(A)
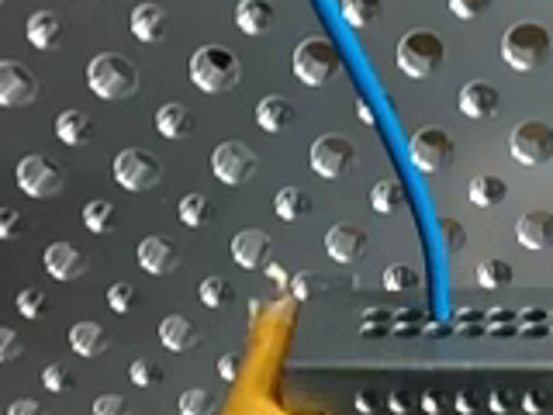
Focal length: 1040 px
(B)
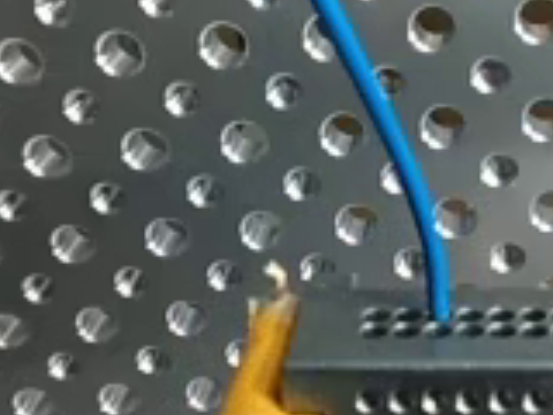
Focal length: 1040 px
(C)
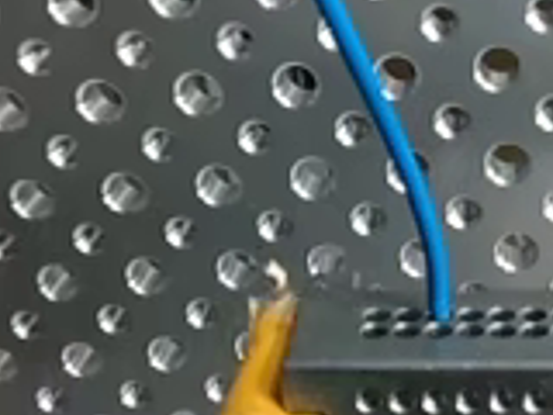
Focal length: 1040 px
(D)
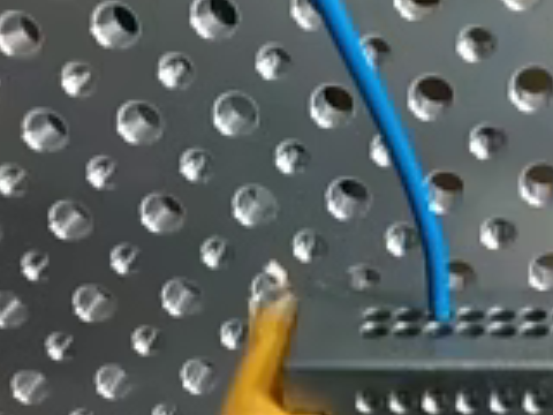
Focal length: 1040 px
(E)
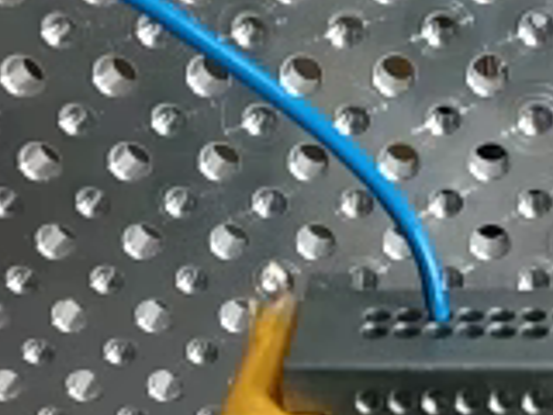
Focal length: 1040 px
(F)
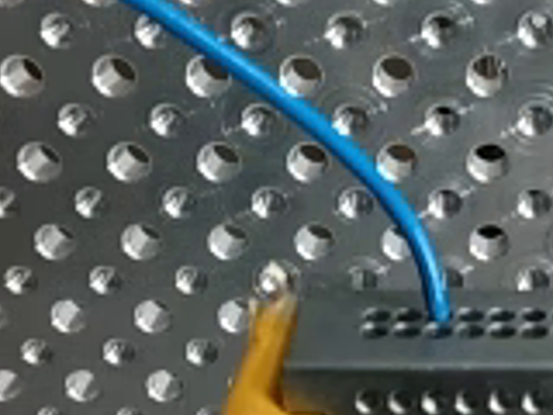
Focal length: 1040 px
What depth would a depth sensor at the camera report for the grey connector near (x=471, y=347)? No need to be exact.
11 cm
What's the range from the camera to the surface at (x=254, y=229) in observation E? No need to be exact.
24 cm
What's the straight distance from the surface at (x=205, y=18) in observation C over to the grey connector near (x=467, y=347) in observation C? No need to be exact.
11 cm
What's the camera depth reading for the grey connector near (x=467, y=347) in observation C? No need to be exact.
11 cm
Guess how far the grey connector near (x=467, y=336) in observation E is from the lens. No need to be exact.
12 cm
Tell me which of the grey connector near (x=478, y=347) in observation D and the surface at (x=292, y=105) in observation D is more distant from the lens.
the surface at (x=292, y=105) in observation D
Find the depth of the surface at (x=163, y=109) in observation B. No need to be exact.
21 cm
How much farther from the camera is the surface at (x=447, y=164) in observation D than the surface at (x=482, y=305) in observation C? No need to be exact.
8 cm
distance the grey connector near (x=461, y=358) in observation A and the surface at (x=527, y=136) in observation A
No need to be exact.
10 cm
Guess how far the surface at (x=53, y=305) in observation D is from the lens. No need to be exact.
24 cm
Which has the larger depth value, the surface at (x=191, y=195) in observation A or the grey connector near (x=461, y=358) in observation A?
the surface at (x=191, y=195) in observation A
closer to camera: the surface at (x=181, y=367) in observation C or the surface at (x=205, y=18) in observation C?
the surface at (x=205, y=18) in observation C
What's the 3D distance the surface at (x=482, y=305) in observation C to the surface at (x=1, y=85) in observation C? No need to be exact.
13 cm
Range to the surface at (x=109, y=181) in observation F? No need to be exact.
24 cm
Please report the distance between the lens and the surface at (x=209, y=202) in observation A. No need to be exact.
22 cm
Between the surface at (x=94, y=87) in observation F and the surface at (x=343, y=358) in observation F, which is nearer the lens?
the surface at (x=343, y=358) in observation F
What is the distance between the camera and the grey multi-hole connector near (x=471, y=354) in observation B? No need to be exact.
11 cm
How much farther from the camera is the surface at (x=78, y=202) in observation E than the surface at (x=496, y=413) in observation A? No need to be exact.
14 cm
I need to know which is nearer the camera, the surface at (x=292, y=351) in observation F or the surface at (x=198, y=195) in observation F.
the surface at (x=292, y=351) in observation F
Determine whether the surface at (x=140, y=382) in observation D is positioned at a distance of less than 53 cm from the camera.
yes
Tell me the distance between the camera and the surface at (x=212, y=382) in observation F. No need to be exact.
26 cm
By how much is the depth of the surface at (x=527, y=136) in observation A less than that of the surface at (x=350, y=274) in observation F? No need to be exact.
4 cm
